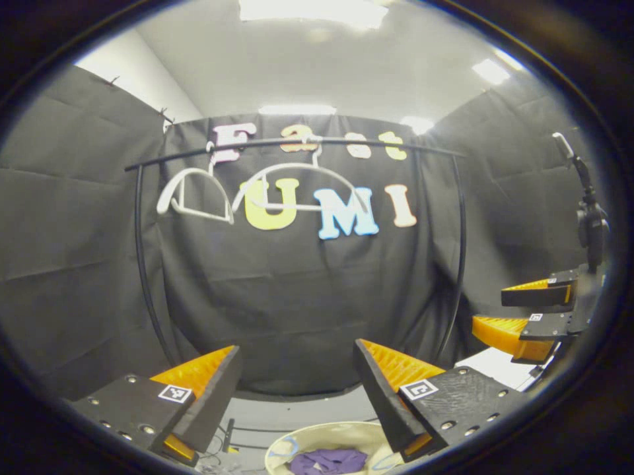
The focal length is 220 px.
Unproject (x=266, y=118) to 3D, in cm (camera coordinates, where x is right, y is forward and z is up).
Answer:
(-30.1, 115.1, 88.9)

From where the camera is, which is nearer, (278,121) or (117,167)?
(117,167)

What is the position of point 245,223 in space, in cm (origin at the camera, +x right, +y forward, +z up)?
(-35.9, 101.7, 8.2)

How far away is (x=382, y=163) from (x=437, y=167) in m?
0.401

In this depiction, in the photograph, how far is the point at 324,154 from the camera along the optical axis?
1.156 m

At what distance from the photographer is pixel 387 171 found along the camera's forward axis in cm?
115.1

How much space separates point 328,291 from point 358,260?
9.19 inches

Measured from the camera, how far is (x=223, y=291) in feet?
3.165

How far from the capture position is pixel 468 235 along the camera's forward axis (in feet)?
3.411

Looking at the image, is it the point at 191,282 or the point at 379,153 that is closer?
the point at 191,282

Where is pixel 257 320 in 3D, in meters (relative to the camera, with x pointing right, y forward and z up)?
(-0.290, 0.957, -0.480)

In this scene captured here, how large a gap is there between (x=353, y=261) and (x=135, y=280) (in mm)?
1099

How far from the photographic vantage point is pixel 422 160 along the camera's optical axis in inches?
45.78

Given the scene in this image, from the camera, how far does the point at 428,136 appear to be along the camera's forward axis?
3.944ft

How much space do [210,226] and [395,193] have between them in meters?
1.043

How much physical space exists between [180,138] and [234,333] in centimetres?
137.5

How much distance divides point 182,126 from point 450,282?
1.994m

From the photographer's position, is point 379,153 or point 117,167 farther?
point 379,153

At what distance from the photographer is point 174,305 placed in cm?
89.8

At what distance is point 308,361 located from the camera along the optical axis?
3.090 feet

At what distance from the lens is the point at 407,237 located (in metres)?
1.076
